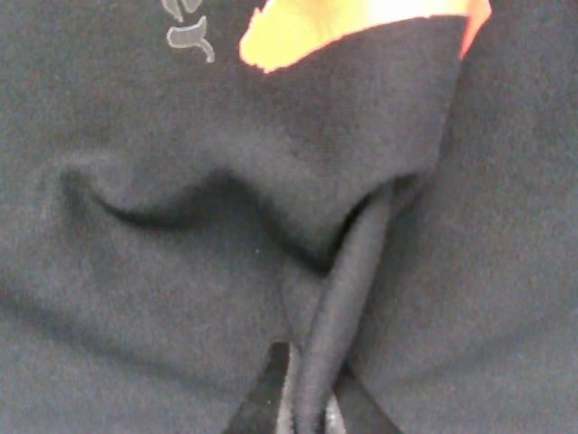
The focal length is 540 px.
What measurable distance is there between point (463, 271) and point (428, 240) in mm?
11

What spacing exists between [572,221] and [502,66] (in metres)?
0.038

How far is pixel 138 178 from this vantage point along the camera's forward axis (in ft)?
0.409

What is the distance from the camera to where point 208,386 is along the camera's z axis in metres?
0.134

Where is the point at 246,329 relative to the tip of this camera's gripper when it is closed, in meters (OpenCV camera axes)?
(-0.015, -0.004, 0.012)

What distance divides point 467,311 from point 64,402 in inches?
3.47

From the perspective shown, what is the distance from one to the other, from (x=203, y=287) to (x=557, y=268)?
0.270 feet

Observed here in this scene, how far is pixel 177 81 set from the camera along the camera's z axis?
0.122 m

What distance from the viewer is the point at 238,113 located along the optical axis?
12.1 centimetres

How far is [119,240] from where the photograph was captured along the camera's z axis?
13.0 cm

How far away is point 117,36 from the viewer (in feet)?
0.392

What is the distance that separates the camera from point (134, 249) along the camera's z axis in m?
0.130

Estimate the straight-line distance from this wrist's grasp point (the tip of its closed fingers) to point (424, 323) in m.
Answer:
0.030

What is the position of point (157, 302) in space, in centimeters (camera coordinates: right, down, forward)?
(-3.1, 2.0, 13.2)

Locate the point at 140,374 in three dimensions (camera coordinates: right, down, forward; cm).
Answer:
(-3.6, 3.8, 13.4)

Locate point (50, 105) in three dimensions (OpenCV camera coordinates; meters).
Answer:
(-0.053, -0.026, 0.123)

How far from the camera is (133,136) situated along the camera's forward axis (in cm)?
12.4

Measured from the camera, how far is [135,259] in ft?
0.429

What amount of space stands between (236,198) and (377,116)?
0.037 metres

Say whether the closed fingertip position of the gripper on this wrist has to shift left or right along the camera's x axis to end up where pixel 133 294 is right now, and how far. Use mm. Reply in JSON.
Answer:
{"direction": "left", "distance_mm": 42}
